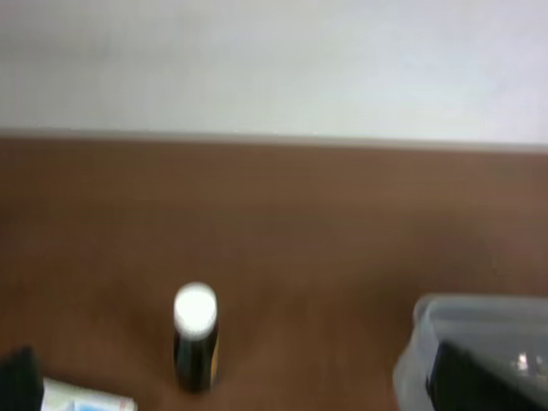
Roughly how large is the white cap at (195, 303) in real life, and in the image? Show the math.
True size ≈ 4.0 cm
Endpoints: (195, 282), (195, 339)
Size in pixels = 339 - 282 = 57 px
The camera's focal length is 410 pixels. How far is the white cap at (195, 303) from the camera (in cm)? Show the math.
Distance = focal length · true size / size in pixels = 410 · 4.0 / 57 = 28.8 cm
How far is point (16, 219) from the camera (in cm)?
47.8
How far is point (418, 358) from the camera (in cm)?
30.6
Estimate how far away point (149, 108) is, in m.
0.588
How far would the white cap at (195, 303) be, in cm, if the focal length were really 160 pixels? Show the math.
Distance = focal length · true size / size in pixels = 160 · 4.0 / 57 = 11.2 cm
